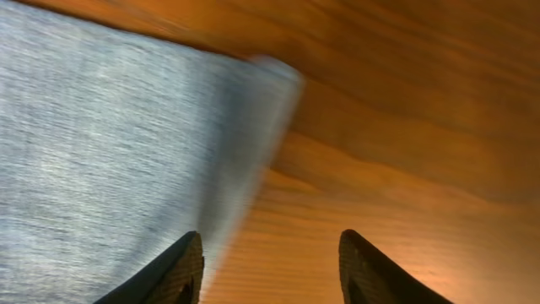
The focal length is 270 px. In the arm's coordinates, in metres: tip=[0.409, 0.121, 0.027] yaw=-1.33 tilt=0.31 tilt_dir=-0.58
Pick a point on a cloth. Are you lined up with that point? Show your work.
Cloth: at (143, 119)
Where the gripper would land: (249, 206)
Error right in the picture ≈ -0.043 m
Error up in the picture ≈ 0.043 m
Picture right, in the arm's axes = (cos(yaw), sin(yaw)) = (cos(-1.33), sin(-1.33)) = (0.238, -0.971)
Picture up, in the arm's axes = (-sin(yaw), cos(yaw)) = (0.971, 0.238)
Move = error right × picture right + error up × picture up = -0.043 × (0.238, -0.971) + 0.043 × (0.971, 0.238) = (0.032, 0.052) m
Target = tip + move = (0.409, 0.121) + (0.032, 0.052) = (0.441, 0.173) m
Length of the move = √(0.032² + 0.052²) = 0.061 m
Lined up (within 0.02 m)? 0.061 ≥ 0.02, so no
